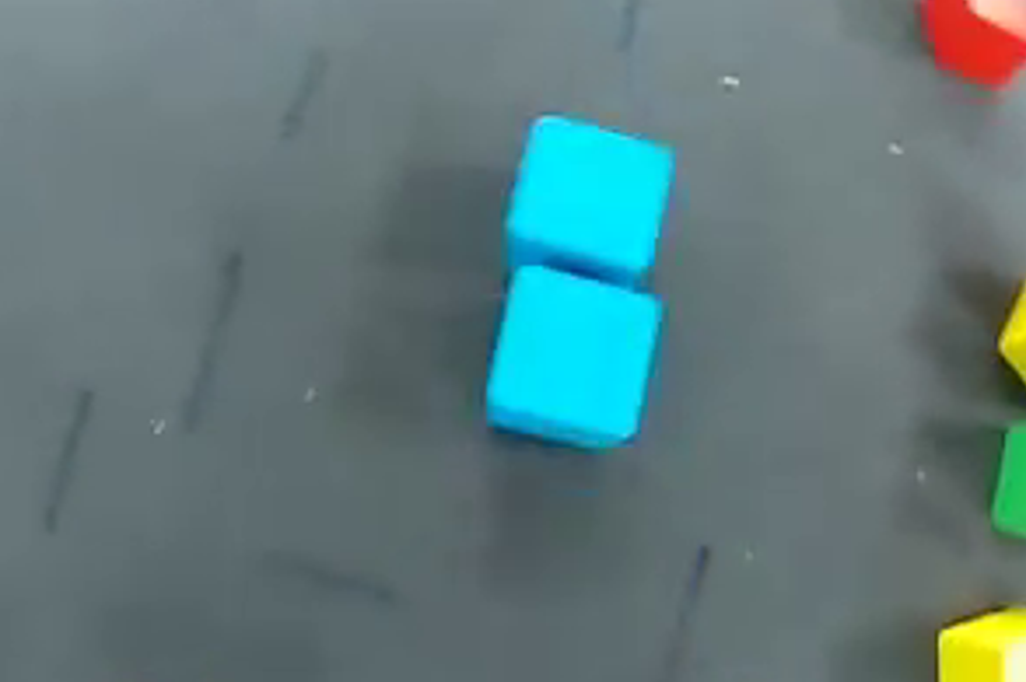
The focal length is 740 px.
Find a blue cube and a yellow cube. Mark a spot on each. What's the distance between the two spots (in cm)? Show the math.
Blue cube: pixel (576, 347), depth: about 14.6 cm
Yellow cube: pixel (1010, 662), depth: about 13.6 cm
Gap in the image plane: about 13.0 cm
Depth gap = 14.6 - 13.6 = 1.0 cm
Straight-line distance = sqrt(gap in the image plane^2 + depth gap^2) = sqrt(13.0^2 + 1.0^2) = 13.0 cm
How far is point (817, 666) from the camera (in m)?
0.17
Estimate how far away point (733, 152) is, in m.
0.18
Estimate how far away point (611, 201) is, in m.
0.15
